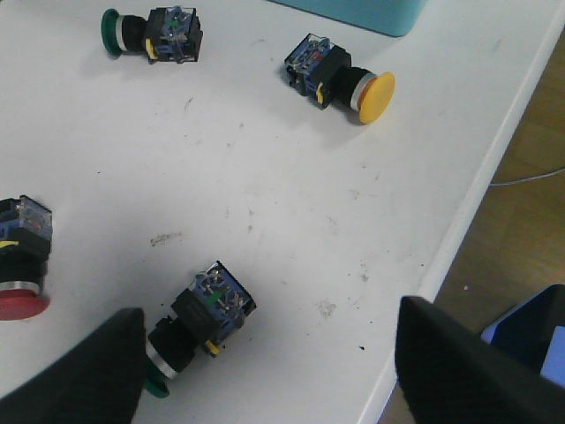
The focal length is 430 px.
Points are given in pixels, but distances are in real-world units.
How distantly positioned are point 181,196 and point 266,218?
0.221ft

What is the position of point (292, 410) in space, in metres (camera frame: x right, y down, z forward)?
(0.006, 0.127, 0.254)

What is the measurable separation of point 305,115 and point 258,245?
108mm

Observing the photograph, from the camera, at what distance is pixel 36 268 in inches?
11.58

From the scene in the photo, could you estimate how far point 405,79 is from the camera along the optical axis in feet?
1.094

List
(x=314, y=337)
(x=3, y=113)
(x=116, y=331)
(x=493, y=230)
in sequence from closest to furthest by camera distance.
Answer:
1. (x=116, y=331)
2. (x=314, y=337)
3. (x=3, y=113)
4. (x=493, y=230)

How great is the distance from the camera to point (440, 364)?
0.280 feet

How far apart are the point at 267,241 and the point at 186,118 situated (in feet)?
0.409

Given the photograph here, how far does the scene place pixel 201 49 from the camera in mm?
374

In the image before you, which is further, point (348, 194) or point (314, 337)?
point (348, 194)

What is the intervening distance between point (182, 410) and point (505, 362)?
0.764ft

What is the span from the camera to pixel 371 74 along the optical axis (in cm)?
30.2

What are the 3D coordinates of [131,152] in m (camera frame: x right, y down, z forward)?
(-0.119, -0.032, 0.342)

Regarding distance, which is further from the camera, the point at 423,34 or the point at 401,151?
the point at 423,34

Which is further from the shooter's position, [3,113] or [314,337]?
[3,113]

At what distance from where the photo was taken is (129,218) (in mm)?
319

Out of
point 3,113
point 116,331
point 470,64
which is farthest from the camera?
point 3,113

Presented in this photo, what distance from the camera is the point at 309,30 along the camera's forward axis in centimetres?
36.6

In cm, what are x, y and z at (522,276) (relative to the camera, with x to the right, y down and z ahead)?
(55.2, 19.2, 100.7)

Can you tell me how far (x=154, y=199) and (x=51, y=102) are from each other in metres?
0.140

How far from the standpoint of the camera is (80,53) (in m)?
0.391

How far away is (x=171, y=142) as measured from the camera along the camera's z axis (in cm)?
34.0

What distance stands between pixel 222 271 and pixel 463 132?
7.63 inches
